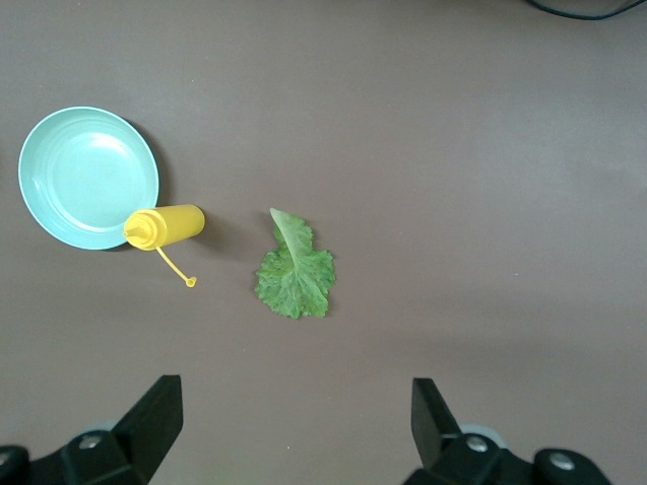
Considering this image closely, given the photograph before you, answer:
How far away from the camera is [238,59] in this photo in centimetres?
54.4

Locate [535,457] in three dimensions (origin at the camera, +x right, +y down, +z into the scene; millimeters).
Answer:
(55, 56, 100)

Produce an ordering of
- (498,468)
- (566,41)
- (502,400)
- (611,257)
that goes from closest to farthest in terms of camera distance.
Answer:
(498,468), (566,41), (611,257), (502,400)

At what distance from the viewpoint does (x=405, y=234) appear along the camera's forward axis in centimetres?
57.4

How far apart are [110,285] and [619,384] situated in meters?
0.80

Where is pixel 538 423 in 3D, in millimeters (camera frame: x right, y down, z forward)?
(340, 286, 610)

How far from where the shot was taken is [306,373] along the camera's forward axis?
24.02 inches

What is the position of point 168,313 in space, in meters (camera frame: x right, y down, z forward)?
(-0.239, 0.108, 0.602)

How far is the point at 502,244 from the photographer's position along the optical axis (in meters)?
0.57

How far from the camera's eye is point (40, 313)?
1.996 feet

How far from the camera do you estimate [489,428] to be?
0.61 m

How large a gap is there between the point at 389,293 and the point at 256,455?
0.34 meters

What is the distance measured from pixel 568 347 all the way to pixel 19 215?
0.85 meters

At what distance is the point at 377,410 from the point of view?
0.61 meters

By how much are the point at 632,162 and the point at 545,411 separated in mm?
393

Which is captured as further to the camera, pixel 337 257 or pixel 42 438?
pixel 42 438

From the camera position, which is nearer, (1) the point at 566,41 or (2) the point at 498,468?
(2) the point at 498,468

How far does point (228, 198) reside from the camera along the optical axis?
22.57 inches

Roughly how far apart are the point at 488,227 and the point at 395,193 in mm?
144

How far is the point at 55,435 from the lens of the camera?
639 millimetres

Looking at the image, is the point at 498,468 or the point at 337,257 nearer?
the point at 498,468

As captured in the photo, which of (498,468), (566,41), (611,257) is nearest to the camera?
(498,468)

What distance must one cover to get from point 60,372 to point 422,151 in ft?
2.15
